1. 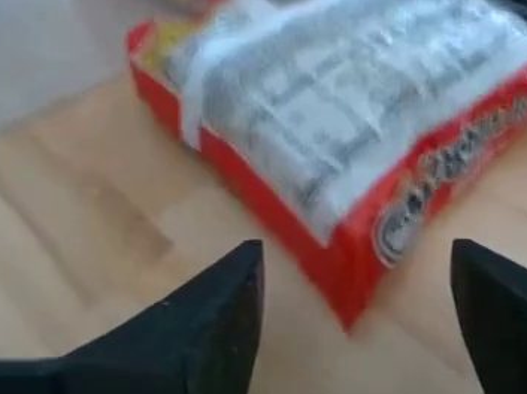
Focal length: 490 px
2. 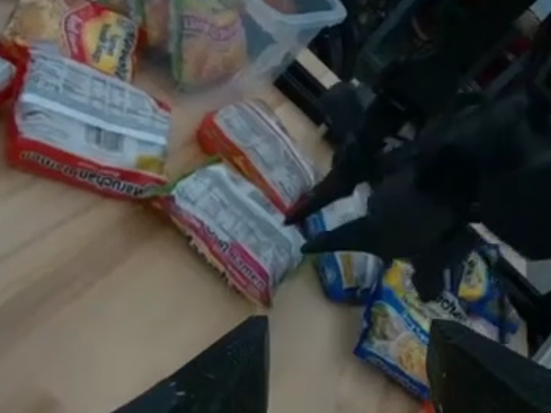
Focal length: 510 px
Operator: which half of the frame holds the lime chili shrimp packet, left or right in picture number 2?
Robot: Left.
